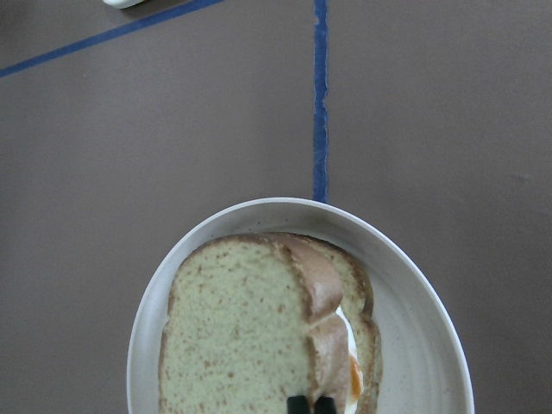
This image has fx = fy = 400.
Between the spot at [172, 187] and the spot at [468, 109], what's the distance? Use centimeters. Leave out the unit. 21.2
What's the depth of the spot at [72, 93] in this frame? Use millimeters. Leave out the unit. 383
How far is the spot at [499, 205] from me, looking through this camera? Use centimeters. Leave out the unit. 20.9
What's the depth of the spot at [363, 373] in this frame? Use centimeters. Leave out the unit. 19.9
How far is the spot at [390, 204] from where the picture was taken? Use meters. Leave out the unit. 0.234
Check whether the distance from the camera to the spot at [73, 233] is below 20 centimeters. no
